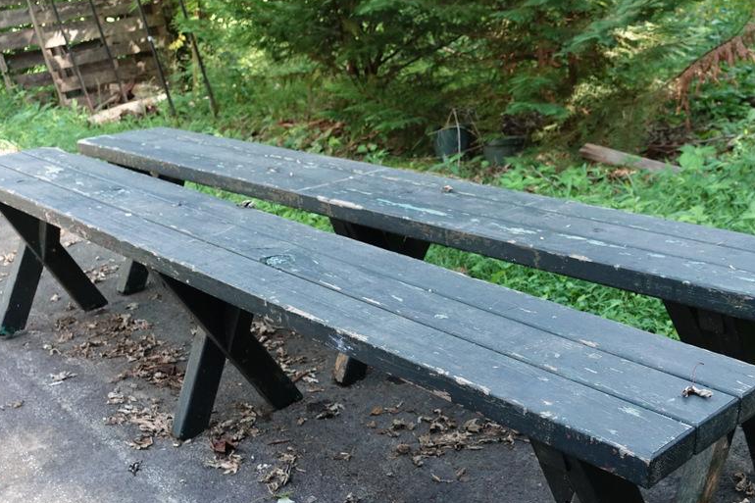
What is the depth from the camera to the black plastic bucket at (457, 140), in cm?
660.2
